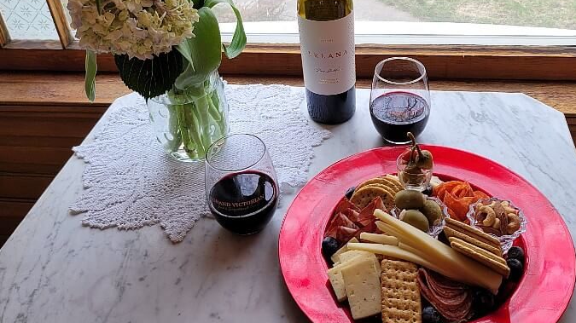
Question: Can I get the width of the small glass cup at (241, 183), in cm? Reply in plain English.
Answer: Around 8.5 cm, I'd say.

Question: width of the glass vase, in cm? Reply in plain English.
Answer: roughly 9.2 cm

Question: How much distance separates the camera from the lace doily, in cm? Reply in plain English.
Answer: Approximately 118.2 cm.

